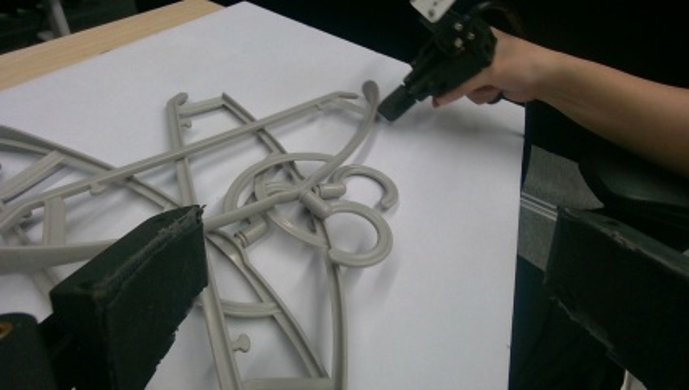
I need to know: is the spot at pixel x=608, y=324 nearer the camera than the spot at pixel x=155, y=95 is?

Yes.

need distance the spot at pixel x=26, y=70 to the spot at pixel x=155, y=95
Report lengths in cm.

16.3 cm.

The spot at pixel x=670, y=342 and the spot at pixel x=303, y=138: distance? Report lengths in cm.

34.3 cm.

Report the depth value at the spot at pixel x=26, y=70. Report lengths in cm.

40.0 cm.

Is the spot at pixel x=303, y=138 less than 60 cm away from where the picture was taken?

Yes.

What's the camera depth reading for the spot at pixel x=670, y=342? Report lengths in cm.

6.2 cm.

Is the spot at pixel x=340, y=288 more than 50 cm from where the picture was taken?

No.

